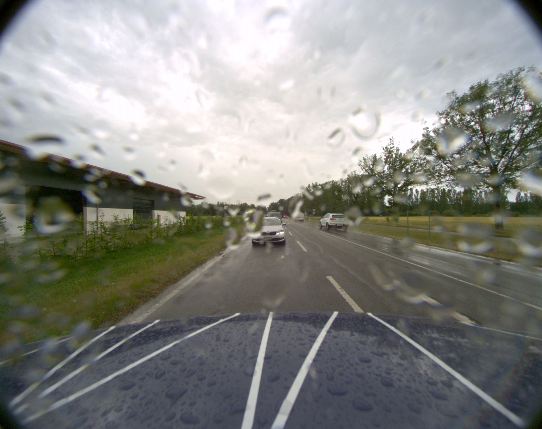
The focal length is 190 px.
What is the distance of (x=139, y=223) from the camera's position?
1076 cm

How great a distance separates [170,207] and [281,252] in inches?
1712

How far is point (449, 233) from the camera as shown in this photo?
16.5 meters

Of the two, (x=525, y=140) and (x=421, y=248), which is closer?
(x=421, y=248)

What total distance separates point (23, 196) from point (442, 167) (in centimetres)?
4019

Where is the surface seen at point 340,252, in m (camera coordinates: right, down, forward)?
(2.88, 1.50, 7.96)

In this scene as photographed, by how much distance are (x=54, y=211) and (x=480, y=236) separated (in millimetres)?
66147

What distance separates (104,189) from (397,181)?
4084 centimetres

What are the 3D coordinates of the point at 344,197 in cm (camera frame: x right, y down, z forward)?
(1707, -445, 4512)

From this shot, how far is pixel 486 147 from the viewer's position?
15.1 meters

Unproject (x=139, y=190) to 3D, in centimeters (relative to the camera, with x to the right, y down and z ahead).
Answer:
(-2362, -473, 3403)

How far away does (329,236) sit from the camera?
13882 mm

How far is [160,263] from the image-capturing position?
24.9ft

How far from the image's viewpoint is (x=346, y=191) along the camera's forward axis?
37980mm

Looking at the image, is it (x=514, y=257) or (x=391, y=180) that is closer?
(x=514, y=257)

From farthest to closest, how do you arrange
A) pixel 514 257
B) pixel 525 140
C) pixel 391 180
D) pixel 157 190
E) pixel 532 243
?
pixel 157 190
pixel 391 180
pixel 525 140
pixel 532 243
pixel 514 257

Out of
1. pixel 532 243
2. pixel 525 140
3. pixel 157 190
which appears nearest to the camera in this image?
pixel 532 243

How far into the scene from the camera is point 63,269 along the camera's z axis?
6.54 meters

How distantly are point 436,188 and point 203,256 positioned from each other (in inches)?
883

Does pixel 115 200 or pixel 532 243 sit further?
pixel 115 200

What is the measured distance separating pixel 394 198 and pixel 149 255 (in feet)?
102

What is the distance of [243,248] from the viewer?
9598 mm

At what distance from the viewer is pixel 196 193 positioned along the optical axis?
46309 mm
